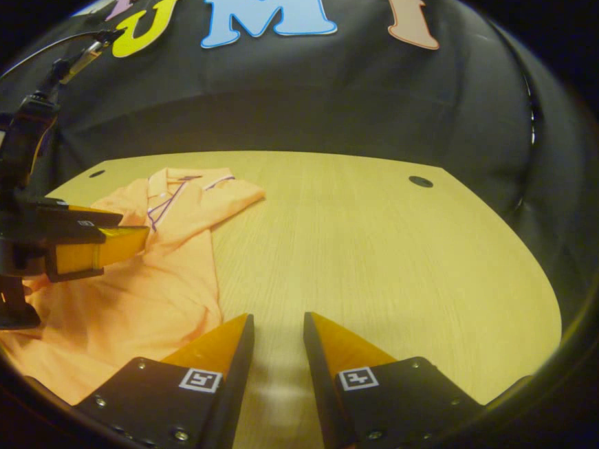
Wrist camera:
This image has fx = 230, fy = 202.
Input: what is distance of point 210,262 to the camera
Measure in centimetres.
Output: Around 19.5 centimetres.
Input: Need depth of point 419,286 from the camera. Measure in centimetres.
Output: Point 419,286 sits about 18.3 centimetres away.
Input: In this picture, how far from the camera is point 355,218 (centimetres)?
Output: It's roughly 27.6 centimetres from the lens.
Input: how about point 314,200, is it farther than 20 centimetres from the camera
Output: yes
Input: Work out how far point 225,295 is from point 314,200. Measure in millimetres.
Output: I'd say 197 millimetres.
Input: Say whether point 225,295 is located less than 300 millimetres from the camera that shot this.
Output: yes
